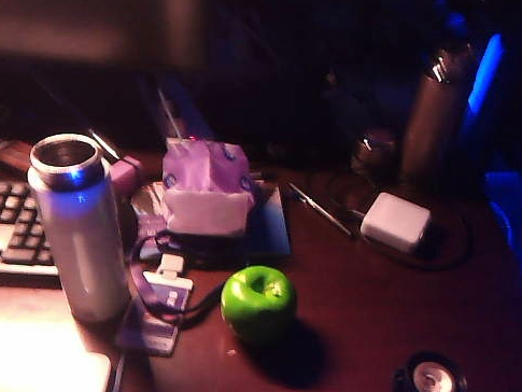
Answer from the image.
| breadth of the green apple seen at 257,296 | 0.078 m. |
